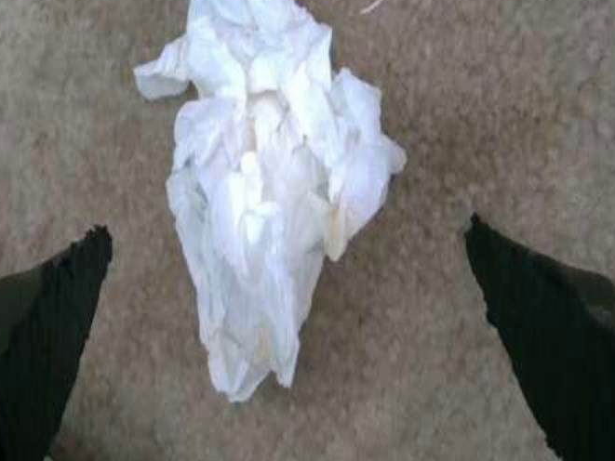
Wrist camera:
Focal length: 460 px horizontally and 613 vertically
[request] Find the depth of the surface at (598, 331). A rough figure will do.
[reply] Roughly 9 cm from the viewpoint.
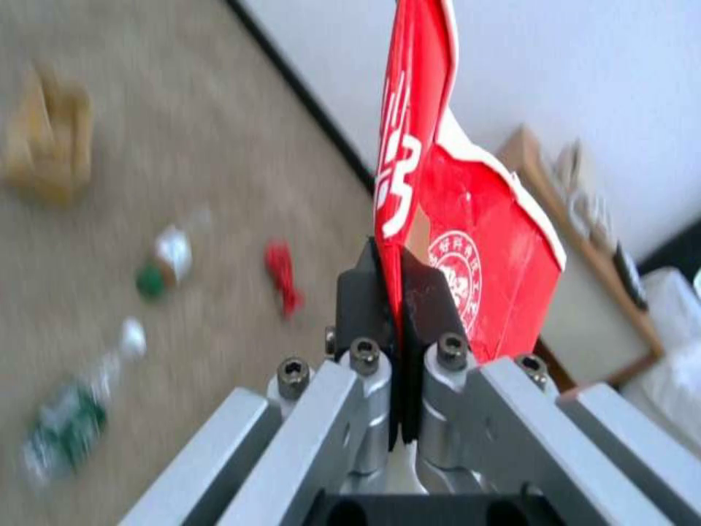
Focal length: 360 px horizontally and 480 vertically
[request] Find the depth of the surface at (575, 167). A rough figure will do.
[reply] Roughly 78 cm from the viewpoint.
